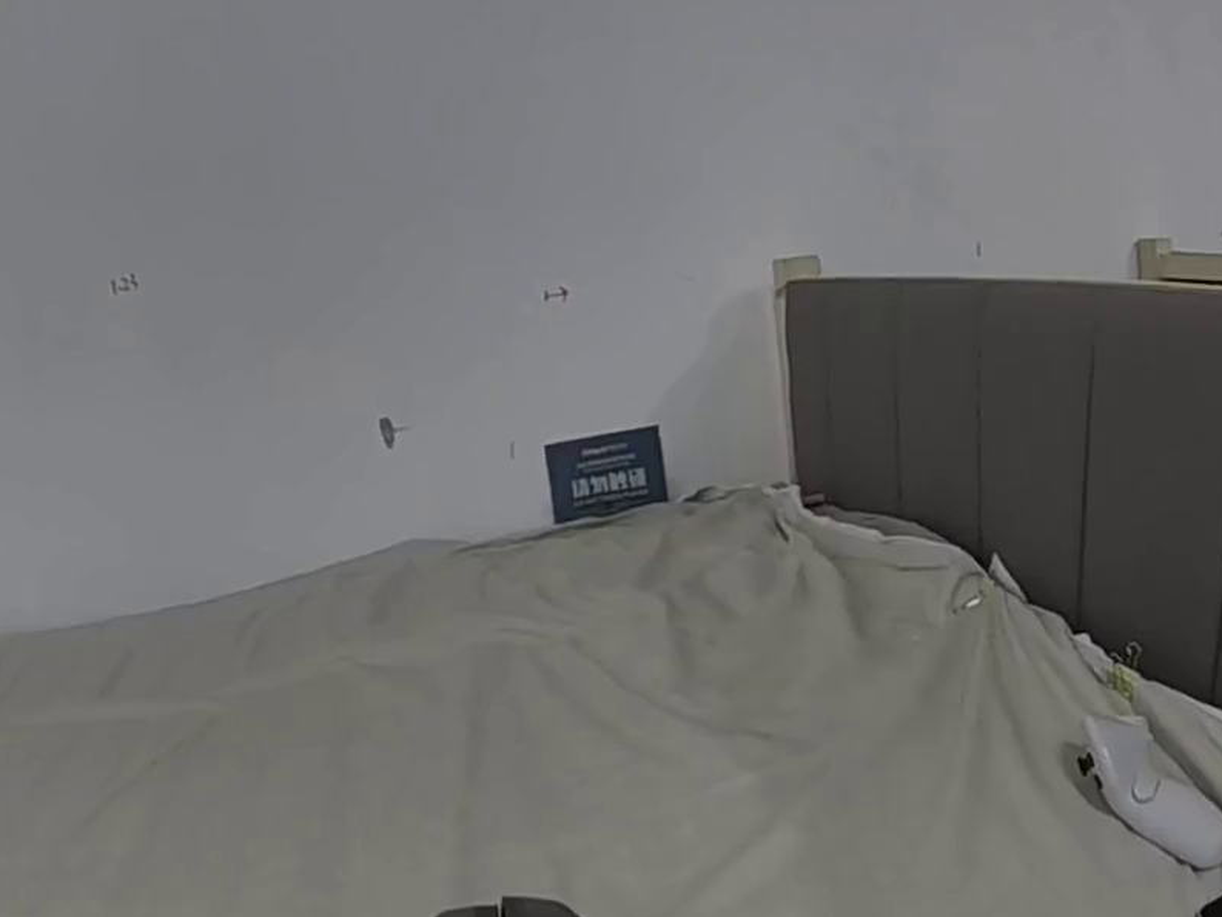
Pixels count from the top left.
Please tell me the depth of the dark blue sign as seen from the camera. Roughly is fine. 1310 mm
